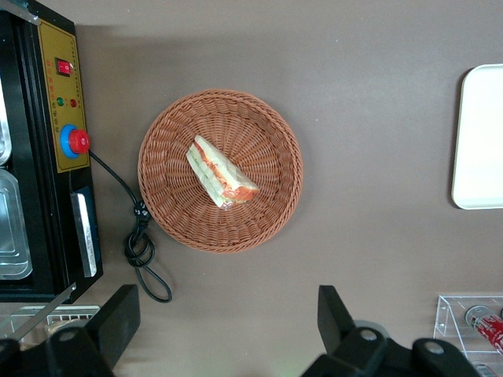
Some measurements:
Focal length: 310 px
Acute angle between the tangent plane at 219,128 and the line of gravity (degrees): 87
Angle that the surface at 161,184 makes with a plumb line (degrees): 33
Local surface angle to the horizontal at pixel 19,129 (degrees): 6
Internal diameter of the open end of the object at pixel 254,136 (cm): 27.1
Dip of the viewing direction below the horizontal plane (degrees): 79
